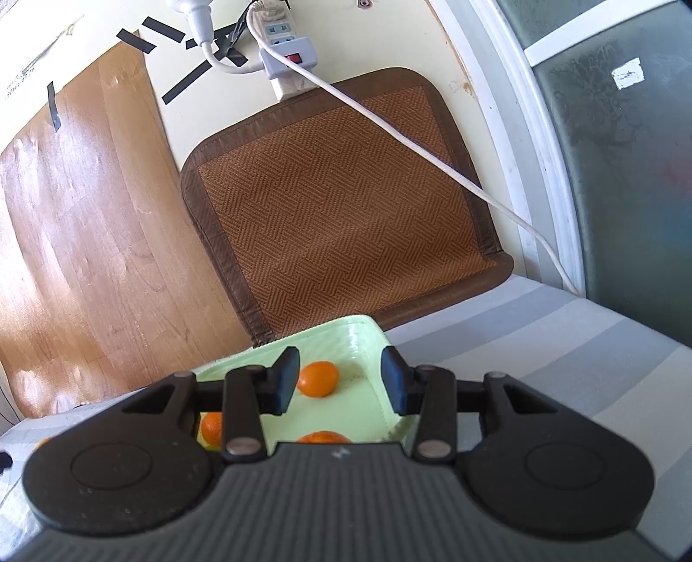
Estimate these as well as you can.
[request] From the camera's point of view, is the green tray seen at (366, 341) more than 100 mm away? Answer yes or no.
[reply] Yes.
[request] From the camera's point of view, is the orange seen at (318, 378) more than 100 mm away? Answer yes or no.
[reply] Yes.
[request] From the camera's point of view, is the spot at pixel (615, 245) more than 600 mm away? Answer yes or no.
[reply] No.
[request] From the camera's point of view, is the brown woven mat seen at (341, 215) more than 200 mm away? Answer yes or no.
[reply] Yes.
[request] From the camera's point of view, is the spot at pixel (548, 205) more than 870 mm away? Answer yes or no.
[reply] No.
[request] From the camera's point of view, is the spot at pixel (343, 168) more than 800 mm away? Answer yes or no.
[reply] No.
